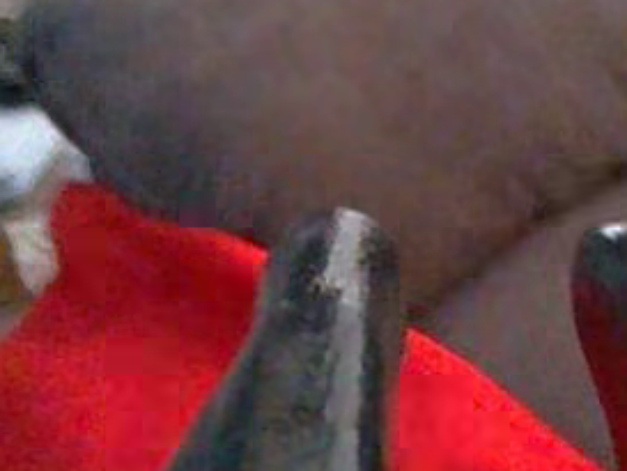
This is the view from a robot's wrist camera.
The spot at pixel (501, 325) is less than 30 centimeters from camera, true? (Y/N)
N
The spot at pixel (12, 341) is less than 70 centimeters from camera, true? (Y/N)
Y
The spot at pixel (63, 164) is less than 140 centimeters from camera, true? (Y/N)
Y
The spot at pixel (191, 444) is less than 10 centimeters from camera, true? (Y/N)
Y
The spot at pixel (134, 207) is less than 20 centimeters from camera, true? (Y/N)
N
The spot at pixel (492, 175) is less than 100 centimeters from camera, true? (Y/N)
Y
